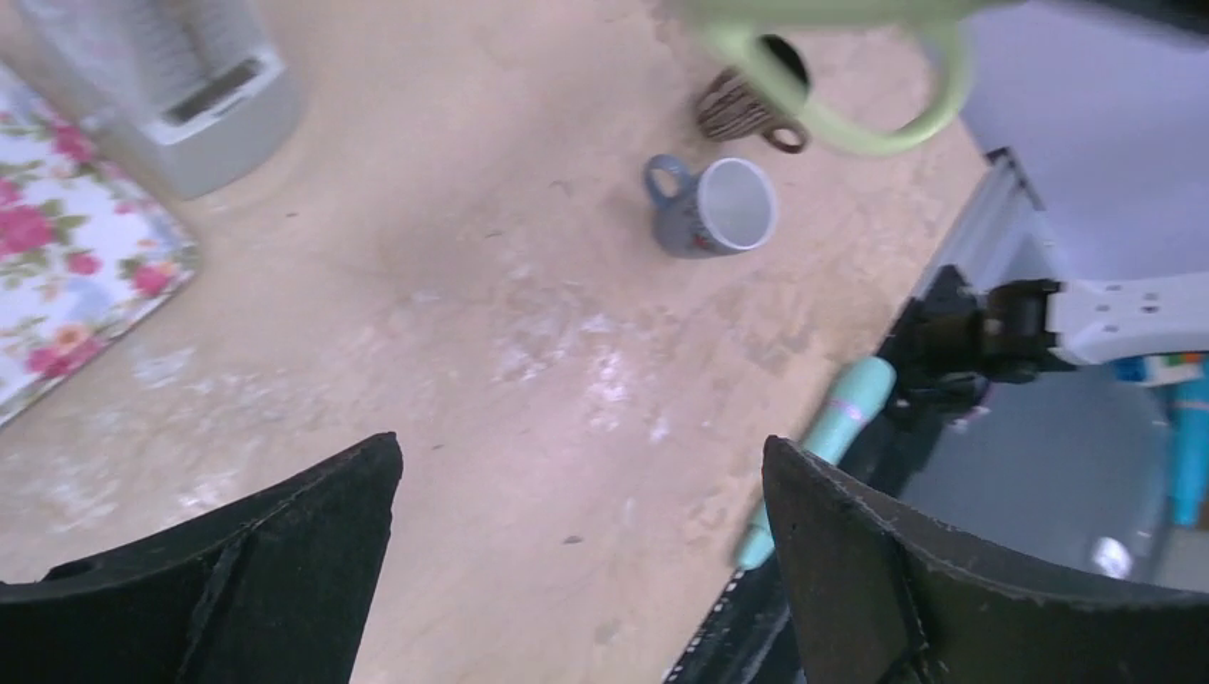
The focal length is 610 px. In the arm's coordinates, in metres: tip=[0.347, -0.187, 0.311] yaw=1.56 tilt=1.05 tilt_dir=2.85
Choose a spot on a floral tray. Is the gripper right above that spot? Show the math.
Floral tray: pixel (99, 252)
Going straight down, the gripper lands at: (404, 437)
Error right in the picture ≈ -0.172 m
Error up in the picture ≈ 0.103 m
Picture right, in the arm's axes = (cos(yaw), sin(yaw)) = (cos(1.56), sin(1.56)) = (0.011, 1.000)
Picture up, in the arm's axes = (-sin(yaw), cos(yaw)) = (-1.000, 0.011)
Move = error right · picture right + error up · picture up = -0.172 · (0.011, 1.000) + 0.103 · (-1.000, 0.011) = (-0.105, -0.171) m
New position = tip + move = (0.347, -0.187) + (-0.105, -0.171) = (0.242, -0.358) m
Distance to move = √((-0.105)² + (-0.171)²) = 0.201 m
Lined up (within 0.02 m)? 0.201 ≥ 0.02, so no
